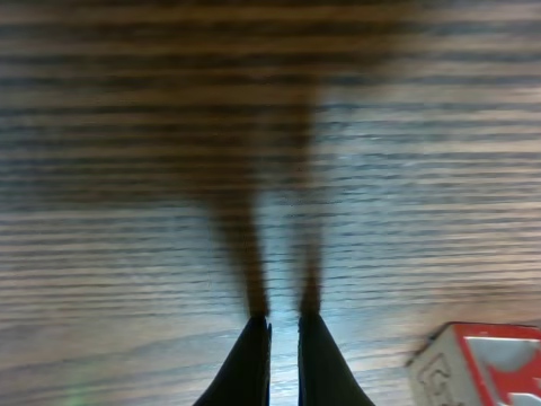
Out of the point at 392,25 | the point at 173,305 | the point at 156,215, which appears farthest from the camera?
the point at 173,305

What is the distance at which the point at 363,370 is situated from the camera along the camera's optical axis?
0.12 metres

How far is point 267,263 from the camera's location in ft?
0.26

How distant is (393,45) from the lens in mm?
48

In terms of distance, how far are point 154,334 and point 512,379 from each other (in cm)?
9.3

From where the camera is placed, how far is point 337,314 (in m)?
0.09

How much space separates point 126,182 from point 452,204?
0.196 feet

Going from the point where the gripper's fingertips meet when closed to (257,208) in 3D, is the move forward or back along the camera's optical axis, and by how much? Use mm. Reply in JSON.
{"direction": "back", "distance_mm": 27}

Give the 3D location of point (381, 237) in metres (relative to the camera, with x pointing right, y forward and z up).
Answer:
(0.023, 0.074, -0.007)

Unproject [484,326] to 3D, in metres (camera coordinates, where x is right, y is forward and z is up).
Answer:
(0.059, 0.099, -0.034)

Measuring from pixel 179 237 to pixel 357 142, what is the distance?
0.128 feet

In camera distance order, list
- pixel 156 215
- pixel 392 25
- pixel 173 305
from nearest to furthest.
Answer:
pixel 392 25, pixel 156 215, pixel 173 305

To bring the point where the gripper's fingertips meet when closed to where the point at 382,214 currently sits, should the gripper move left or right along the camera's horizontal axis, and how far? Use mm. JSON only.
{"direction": "right", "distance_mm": 20}

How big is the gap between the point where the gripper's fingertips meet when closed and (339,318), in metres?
0.02

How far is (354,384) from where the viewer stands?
0.200 feet

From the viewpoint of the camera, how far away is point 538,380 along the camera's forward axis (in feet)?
0.29

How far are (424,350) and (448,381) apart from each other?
0.01 meters

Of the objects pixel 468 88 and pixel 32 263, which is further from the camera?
pixel 32 263

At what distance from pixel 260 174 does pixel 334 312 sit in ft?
0.16

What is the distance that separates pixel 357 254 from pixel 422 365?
56mm

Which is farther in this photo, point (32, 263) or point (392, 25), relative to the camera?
point (32, 263)

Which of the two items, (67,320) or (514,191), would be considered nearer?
(514,191)

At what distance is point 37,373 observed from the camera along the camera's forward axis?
114mm

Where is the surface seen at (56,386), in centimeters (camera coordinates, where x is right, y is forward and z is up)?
(-7.0, 12.1, -6.0)

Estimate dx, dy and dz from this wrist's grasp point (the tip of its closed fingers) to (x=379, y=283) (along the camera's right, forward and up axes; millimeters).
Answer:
(24, -10, 15)

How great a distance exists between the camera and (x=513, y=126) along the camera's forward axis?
2.25 inches

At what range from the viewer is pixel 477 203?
0.07 metres
